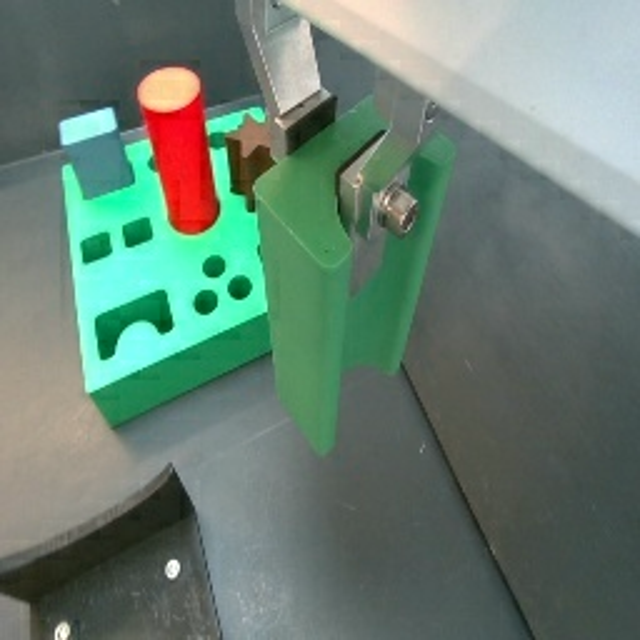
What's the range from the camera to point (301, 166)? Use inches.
5.0 inches

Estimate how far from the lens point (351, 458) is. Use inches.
13.3 inches

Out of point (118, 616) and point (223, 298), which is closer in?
Point (118, 616)

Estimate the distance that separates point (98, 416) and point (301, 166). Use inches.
12.0 inches

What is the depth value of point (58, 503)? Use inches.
12.2 inches

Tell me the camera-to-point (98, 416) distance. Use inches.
13.6 inches

